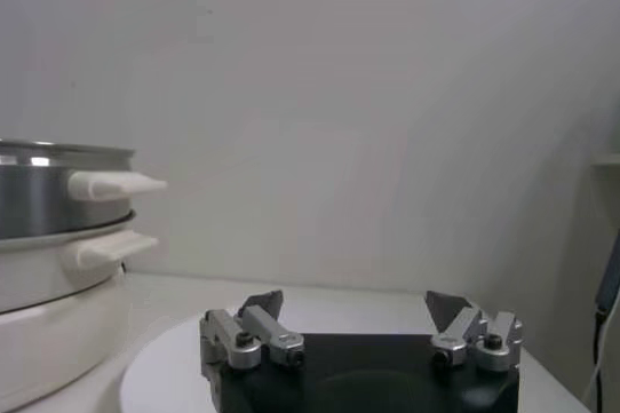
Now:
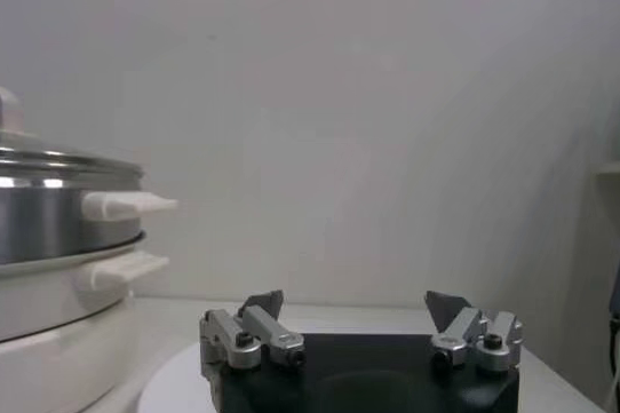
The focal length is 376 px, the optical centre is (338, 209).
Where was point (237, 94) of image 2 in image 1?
[233, 72]
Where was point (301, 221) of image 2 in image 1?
[295, 203]
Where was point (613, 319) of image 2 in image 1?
[599, 311]
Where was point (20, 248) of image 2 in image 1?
[4, 226]
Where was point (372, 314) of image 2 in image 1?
[362, 297]
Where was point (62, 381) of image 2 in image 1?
[49, 355]
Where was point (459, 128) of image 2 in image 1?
[457, 115]
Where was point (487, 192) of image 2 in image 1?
[483, 181]
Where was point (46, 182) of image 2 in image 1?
[32, 160]
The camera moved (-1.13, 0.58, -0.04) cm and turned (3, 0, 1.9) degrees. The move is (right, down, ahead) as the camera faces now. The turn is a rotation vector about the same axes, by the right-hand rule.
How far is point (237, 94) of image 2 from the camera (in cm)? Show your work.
Same point in image 1: (233, 72)
Lens distortion: small
Without the rotation = (233, 72) rotated by (-3, 0, -1.9) degrees = (231, 97)
Shift in x = 231 − 237 = -6 px, too small to triangulate
Depth by eye ≈ 64.7 cm
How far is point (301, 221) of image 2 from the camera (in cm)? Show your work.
Same point in image 1: (295, 203)
Lens distortion: small
Without the rotation = (295, 203) rotated by (-3, 0, -1.9) degrees = (295, 224)
Shift in x = 295 − 301 = -6 px, too small to triangulate
Depth by eye ≈ 67.0 cm
